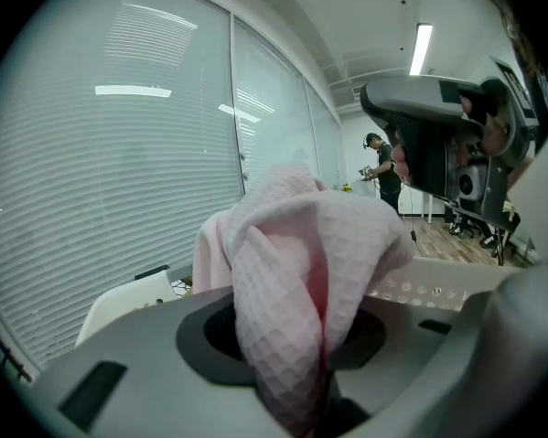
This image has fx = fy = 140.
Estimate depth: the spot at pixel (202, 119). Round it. The depth is 45cm.
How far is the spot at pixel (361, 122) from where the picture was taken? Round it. I'd say 264cm.
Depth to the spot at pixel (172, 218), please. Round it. I'd say 41cm.
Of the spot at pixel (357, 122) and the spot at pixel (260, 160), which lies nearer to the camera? That would be the spot at pixel (260, 160).
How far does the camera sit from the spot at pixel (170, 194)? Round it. It's about 40cm away.
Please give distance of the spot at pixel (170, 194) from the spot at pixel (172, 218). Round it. Around 8cm.
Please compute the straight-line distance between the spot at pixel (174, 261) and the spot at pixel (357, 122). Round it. I get 419cm.
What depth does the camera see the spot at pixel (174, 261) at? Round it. Estimated at 41cm.
